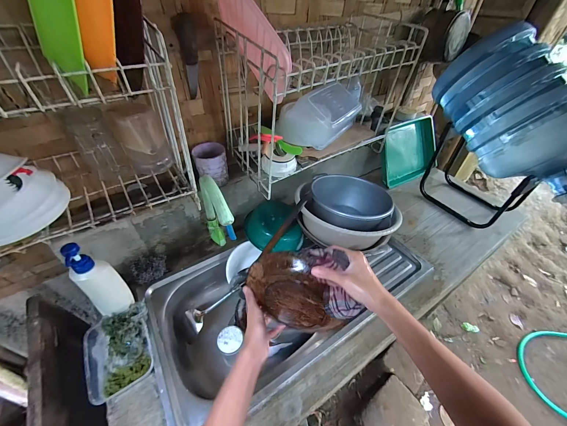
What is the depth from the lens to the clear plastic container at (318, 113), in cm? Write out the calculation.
Opposite edges: (274, 132), (360, 85)
Physical size across the line of sight ≈ 27.6 cm
Apparent size = √((360 − 274)² + (132 − 85)²) = 98 px
Focal length ≈ 240 px
Depth = focal length × physical size ÷ apparent size = 240 × 27.6 ÷ 98 = 67.6 cm
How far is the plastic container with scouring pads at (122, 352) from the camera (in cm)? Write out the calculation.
Opposite edges: (142, 300), (94, 405)
Physical size across the line of sight ≈ 25.7 cm
Apparent size = √((142 − 94)² + (405 − 300)²) = 115 px
Depth = focal length × physical size ÷ apparent size = 240 × 25.7 ÷ 115 = 53.6 cm
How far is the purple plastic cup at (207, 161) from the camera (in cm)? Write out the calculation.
Opposite edges: (218, 142), (218, 186)
Physical size across the line of sight ≈ 11.8 cm
Apparent size = 186 − 142 = 44 px
Depth = focal length × physical size ÷ apparent size = 240 × 11.8 ÷ 44 = 64.4 cm
